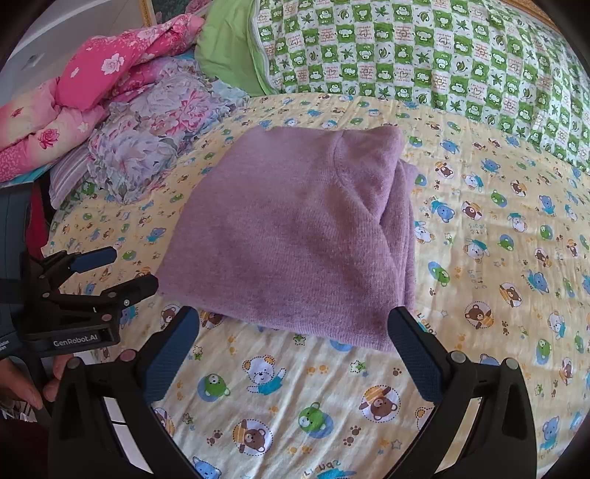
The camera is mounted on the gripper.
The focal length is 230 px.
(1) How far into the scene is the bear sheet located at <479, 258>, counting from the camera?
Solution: I'd say 185 millimeters.
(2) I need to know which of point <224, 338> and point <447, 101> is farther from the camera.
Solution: It would be point <447, 101>.
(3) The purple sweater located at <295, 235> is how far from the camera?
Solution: Approximately 170 millimeters.
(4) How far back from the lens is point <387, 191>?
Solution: Maybe 183 millimeters.
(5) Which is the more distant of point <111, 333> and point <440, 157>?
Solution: point <440, 157>
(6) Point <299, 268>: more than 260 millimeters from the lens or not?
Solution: No.
